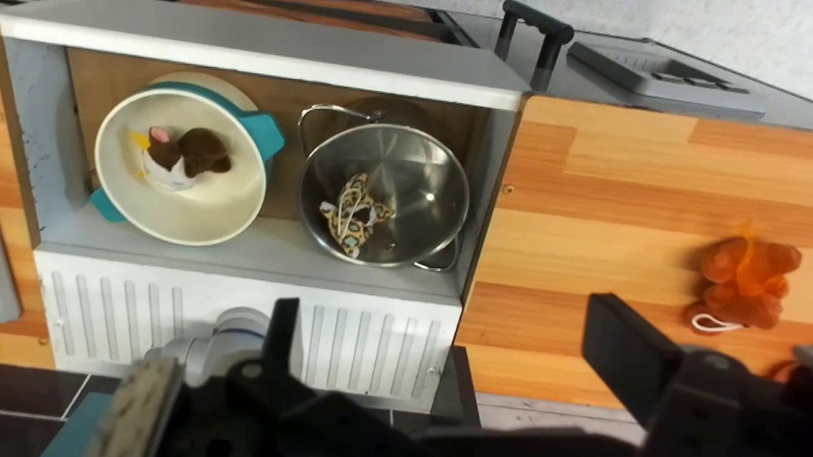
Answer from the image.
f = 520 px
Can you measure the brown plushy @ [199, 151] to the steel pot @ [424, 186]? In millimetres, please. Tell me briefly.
The distance of the brown plushy @ [199, 151] from the steel pot @ [424, 186] is about 170 millimetres.

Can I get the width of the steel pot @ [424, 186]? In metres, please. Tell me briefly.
From the image, the width of the steel pot @ [424, 186] is estimated at 0.123 metres.

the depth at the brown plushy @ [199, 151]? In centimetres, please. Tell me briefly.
The distance between the lens and the brown plushy @ [199, 151] is 39.1 centimetres.

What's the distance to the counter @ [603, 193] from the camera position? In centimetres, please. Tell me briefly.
The counter @ [603, 193] is at a depth of 32.6 centimetres.

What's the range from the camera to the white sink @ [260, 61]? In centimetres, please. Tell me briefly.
In this image, the depth of the white sink @ [260, 61] is roughly 31.3 centimetres.

